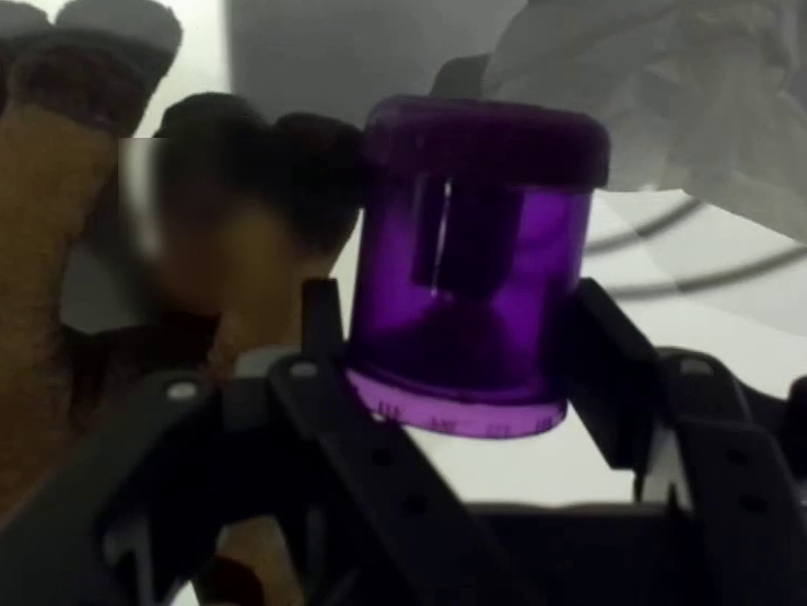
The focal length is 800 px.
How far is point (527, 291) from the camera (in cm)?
14.1
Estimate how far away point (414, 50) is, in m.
0.21
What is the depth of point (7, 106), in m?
0.18
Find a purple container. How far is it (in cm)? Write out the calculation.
Location: (489, 170)
Opposite edges: (462, 435), (490, 103)
Apparent size = sqrt((490 - 462)^2 + (435 - 103)^2) = 333 px
Physical size ≈ 5.8 cm
Depth = focal length * physical size / apparent size = 800 * 5.8 / 333 = 13.9 cm
